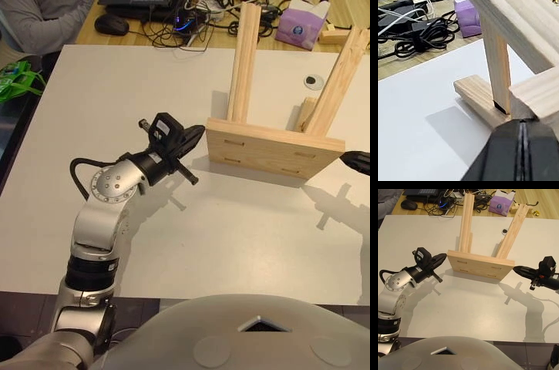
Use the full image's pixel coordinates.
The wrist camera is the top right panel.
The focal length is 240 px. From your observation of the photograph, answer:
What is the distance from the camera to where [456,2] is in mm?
612

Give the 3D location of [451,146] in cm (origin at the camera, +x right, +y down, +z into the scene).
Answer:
(-2.0, 6.7, 29.4)

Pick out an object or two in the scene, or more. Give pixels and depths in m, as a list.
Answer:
- crossbar (496, 69): 0.234 m

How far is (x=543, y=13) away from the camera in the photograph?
0.473 feet

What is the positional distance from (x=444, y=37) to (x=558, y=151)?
58.9 cm

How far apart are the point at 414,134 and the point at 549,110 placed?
0.874 ft

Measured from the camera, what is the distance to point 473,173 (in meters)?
0.067

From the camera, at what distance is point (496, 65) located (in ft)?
0.757

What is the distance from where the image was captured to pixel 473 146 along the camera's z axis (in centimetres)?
28.4

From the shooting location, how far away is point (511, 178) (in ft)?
0.204

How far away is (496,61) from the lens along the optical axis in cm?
22.7

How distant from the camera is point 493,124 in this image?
0.911 feet

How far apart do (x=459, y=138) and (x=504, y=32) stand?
0.177m

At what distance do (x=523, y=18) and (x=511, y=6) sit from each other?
1.2cm

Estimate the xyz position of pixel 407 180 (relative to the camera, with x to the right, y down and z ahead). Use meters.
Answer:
(-0.063, 0.095, 0.267)
